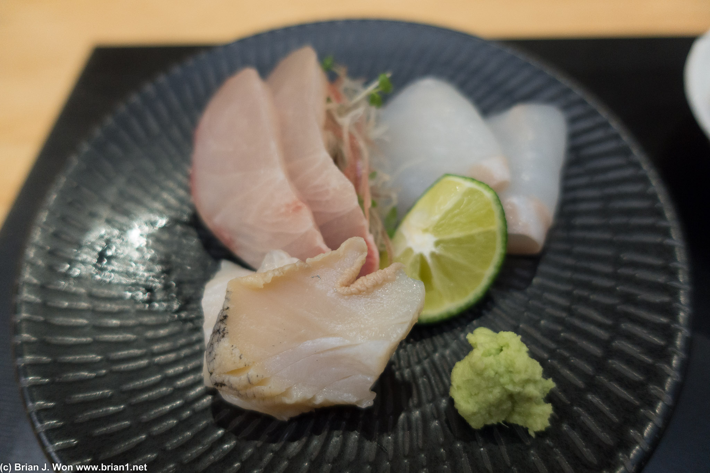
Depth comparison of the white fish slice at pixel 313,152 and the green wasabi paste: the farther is the white fish slice.
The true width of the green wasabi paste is 2.6 centimeters.
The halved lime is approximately 4.1 centimeters in width.
